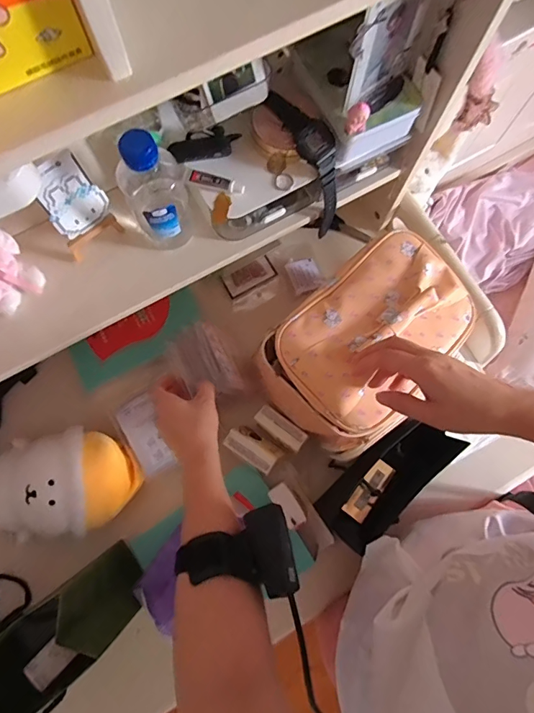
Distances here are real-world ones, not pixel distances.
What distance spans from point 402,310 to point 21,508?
1.570 ft

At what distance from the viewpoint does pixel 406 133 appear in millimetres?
469

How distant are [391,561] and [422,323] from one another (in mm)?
252

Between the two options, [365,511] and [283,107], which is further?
[365,511]

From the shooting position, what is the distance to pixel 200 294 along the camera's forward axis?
0.63 metres

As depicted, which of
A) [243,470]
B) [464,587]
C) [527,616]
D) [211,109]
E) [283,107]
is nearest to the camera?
[527,616]

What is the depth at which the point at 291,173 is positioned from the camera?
1.536ft

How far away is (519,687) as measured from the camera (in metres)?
0.20

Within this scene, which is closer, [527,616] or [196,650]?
[527,616]

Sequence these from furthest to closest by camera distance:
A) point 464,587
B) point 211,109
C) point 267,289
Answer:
point 267,289
point 211,109
point 464,587

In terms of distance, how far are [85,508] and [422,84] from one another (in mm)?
581

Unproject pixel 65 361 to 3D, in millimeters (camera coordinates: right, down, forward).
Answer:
(-293, 7, 623)

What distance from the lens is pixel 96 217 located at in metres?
0.47

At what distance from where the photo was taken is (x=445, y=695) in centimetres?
21.7

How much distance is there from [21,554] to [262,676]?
1.411ft

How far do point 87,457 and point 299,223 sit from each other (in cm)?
37.7

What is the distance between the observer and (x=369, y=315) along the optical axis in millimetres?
463

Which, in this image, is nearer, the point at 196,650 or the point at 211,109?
the point at 196,650

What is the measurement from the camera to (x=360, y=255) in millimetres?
486

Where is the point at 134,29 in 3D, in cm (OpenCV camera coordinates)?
(-9.1, -22.3, 29.3)

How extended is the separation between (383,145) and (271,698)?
512 millimetres

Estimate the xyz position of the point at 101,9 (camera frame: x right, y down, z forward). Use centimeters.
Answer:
(-8.1, -17.1, 21.1)

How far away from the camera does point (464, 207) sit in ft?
2.83
